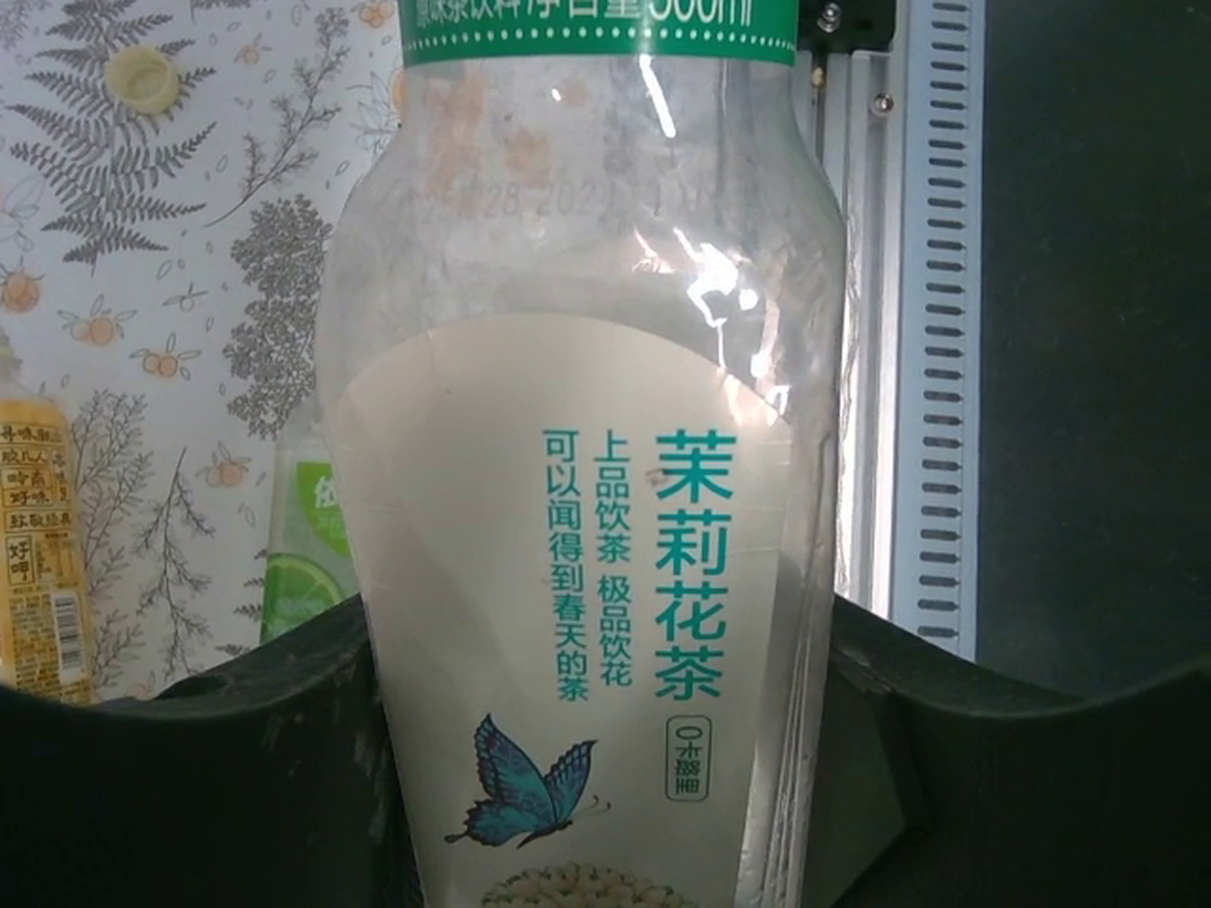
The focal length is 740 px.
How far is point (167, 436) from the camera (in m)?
0.344
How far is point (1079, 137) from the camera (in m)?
0.377
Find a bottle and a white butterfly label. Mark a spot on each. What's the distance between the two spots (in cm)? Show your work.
Bottle: at (578, 330), depth ~ 7.1 cm
White butterfly label: at (561, 483), depth ~ 7.5 cm
Gap across the image ~ 1.5 cm
Depth gap = 7.5 - 7.1 = 0.4 cm
Straight-line distance = sqrt(gap across the image**2 + depth gap**2) = sqrt(1.5**2 + 0.4**2) = 1.6 cm
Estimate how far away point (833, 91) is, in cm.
37.8
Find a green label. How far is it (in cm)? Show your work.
Pixel: (443, 29)
Edges: (403, 33), (795, 33)
Span in the image = 795 - 403 = 392 px
Actual span ~ 4.1 cm
Distance from the camera = focal length * actual span / span in the image = 740 * 4.1 / 392 = 7.7 cm
